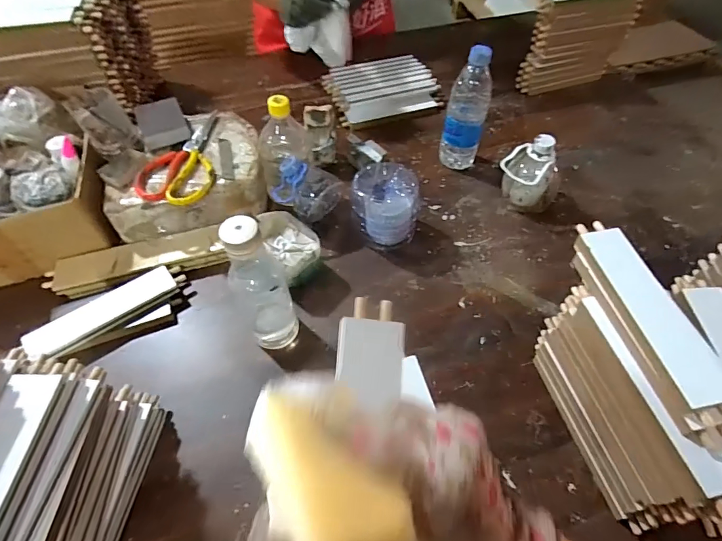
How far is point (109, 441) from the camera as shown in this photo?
43.5 centimetres

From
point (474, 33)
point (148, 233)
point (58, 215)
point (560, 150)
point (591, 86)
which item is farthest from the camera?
point (474, 33)

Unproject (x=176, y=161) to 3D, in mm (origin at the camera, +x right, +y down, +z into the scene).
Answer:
(-277, -165, 649)

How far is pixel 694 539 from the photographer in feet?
1.408

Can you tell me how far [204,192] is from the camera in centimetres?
62.1

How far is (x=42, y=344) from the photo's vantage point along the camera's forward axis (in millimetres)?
557

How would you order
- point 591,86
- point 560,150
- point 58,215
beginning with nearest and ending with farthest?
1. point 58,215
2. point 560,150
3. point 591,86

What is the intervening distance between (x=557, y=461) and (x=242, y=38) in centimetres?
133.5

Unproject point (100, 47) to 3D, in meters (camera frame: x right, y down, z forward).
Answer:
(-0.434, -0.374, 0.726)

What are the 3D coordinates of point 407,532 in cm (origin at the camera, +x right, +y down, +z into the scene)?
(2.1, 11.6, 18.8)

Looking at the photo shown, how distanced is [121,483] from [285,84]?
2.717 feet

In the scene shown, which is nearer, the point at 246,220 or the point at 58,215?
the point at 246,220

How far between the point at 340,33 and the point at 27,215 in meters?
0.559

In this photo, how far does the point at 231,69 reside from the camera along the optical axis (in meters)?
0.932

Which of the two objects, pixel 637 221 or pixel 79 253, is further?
pixel 637 221

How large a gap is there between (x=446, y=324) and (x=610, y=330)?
0.219m

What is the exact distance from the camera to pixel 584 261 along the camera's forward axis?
0.443m

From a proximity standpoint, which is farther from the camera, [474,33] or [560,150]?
[474,33]

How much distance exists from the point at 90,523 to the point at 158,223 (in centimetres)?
39.1

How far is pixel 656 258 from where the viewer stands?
2.143 feet

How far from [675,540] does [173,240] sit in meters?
0.723

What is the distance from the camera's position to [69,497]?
379 mm

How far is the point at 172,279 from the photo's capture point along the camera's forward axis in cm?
61.6
